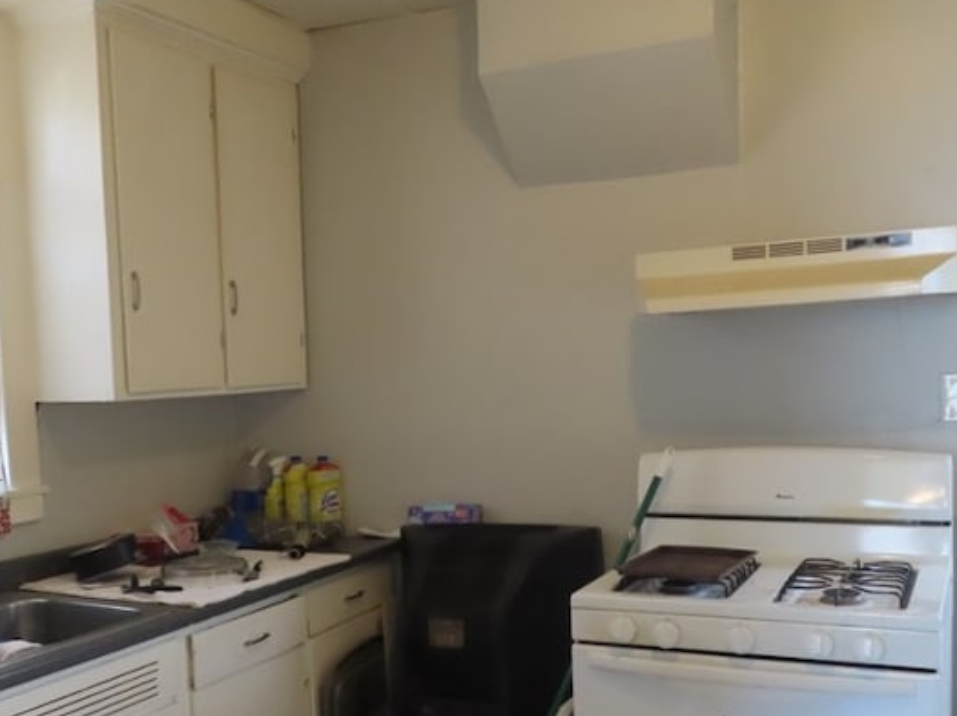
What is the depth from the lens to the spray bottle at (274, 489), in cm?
342.6
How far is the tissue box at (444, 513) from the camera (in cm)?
328.3
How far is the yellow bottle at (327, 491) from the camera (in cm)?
340.4
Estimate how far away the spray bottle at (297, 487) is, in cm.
339.8
